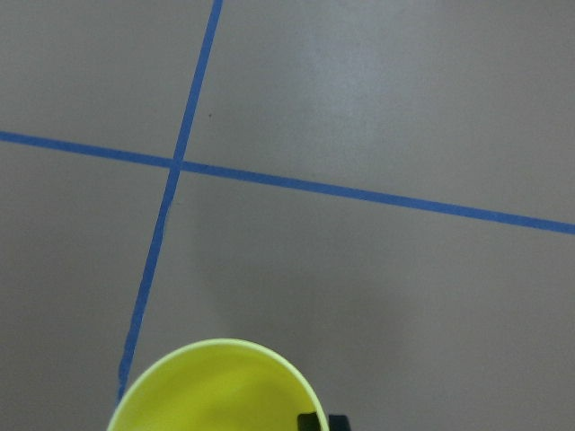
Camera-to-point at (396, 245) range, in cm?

From where the picture was taken, the point at (396, 245) is about 38.7 cm away.

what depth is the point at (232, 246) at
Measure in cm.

The point at (232, 246) has a depth from the camera of 38.4 cm.

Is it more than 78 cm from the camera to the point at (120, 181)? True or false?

False.

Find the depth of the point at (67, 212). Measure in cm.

The camera sees the point at (67, 212) at a depth of 38.8 cm.

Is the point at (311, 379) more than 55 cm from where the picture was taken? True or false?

False.

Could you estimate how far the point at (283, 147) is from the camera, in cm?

The camera's distance to the point at (283, 147) comes out to 40.7 cm.

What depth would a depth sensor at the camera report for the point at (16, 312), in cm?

Relative to the camera, the point at (16, 312) sits at a depth of 36.6 cm.

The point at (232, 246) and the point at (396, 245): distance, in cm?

Straight-line distance, the point at (232, 246) to the point at (396, 245): 15.3 cm.

